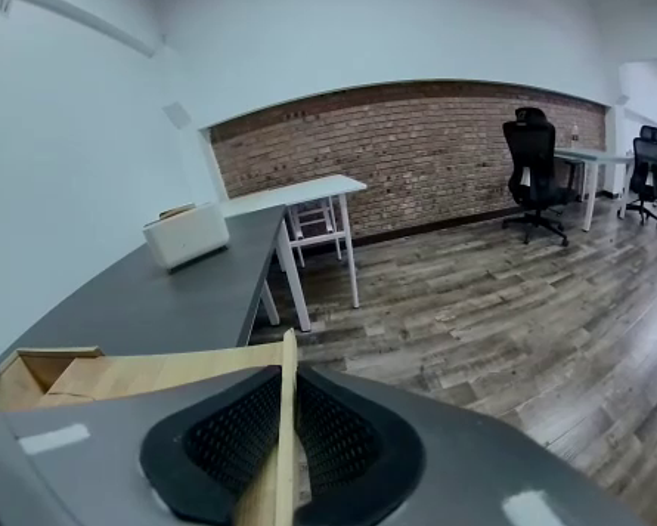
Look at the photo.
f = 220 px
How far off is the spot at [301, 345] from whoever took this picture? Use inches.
Its depth is about 45.1 in.

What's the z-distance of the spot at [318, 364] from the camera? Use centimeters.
Roughly 102.5 cm from the viewpoint.

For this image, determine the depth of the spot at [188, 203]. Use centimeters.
I'd estimate 141.3 cm.

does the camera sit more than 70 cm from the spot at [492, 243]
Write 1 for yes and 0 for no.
1

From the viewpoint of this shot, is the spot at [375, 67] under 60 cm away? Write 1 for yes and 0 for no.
0

